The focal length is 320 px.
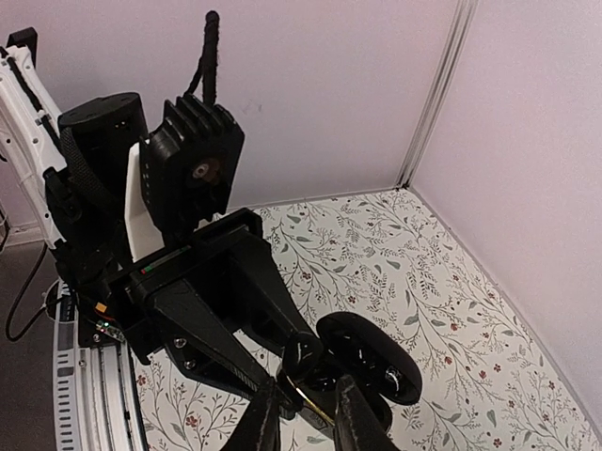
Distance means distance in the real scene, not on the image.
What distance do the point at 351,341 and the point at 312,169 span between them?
2.125ft

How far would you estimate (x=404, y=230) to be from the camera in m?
0.701

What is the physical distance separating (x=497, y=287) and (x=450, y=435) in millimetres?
363

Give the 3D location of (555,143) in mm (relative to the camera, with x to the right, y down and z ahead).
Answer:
(476, -151, 459)

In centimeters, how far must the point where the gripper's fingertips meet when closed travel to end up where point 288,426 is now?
34.8

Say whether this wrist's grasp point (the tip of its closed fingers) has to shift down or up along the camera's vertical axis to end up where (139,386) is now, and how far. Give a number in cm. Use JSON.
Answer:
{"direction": "down", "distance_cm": 17.3}

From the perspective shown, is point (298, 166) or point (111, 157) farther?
point (298, 166)

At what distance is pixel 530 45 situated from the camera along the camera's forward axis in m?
0.453

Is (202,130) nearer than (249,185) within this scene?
Yes

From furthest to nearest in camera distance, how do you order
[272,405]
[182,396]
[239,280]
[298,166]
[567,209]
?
[298,166] > [567,209] > [182,396] > [239,280] > [272,405]

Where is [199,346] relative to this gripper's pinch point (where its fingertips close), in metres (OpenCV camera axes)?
(-0.046, 0.001, 0.034)

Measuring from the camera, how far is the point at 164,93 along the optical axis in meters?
0.497

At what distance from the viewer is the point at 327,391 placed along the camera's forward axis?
114 millimetres

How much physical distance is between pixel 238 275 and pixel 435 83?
740 millimetres

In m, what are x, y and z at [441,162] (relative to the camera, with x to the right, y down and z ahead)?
(0.351, -0.154, 0.746)

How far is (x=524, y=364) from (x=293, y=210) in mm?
577

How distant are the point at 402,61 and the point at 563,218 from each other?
1.552 feet

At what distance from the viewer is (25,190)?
0.954 ft

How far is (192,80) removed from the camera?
1.650 feet

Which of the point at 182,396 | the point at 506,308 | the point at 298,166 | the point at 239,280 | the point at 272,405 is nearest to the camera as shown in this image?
the point at 272,405

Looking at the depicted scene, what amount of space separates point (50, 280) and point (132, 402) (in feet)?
0.916

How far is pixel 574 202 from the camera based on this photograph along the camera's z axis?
44.1 cm

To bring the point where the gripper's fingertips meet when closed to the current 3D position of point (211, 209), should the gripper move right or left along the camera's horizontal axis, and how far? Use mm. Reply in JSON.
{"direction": "left", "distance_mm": 40}

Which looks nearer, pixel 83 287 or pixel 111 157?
pixel 111 157

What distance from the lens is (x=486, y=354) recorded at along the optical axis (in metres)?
0.481

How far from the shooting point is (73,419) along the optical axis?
11.74 inches

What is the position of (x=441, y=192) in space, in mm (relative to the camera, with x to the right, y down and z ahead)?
(355, -79, 761)
